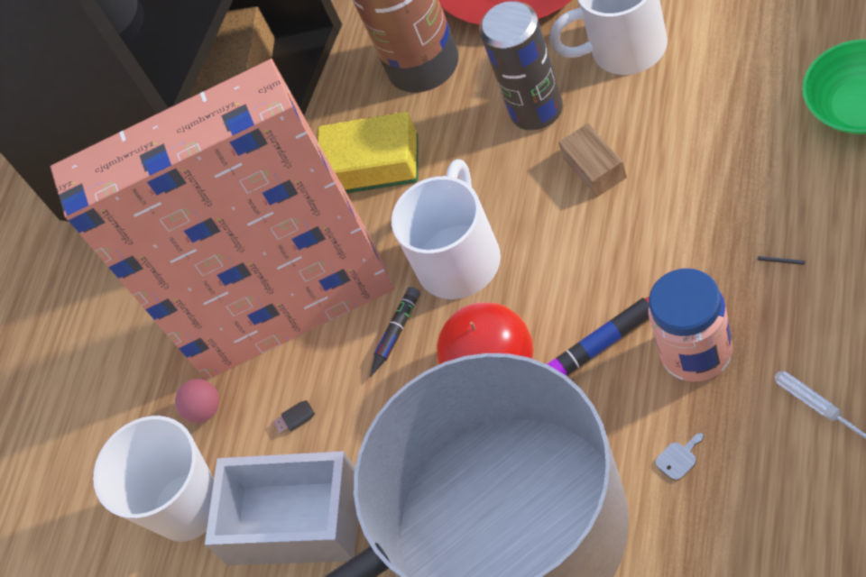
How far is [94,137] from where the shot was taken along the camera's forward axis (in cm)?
132.5

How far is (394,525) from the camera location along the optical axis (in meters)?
1.218

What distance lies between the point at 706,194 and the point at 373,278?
31.0 cm

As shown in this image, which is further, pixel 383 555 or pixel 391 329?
pixel 391 329

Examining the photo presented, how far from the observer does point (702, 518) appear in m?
1.174

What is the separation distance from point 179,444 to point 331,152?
0.324m

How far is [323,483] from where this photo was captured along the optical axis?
4.186ft

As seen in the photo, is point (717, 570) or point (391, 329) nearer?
point (717, 570)

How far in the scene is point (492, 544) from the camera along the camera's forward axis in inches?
47.48

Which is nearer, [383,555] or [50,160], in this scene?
[383,555]

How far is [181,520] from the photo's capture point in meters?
1.239

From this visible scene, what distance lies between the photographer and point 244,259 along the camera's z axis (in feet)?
4.099

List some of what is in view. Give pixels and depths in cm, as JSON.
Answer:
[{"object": "sponge", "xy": [372, 151], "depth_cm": 140.2}, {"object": "cup", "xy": [155, 477], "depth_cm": 130.2}]

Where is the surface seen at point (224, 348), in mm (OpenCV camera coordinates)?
(-190, 54, 1337)

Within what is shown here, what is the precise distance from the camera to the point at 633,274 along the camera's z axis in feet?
4.278

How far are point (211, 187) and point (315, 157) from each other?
86 mm

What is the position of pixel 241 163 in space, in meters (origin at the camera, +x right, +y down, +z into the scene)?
(-0.151, -0.098, 1.157)

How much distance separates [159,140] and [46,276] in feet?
1.285
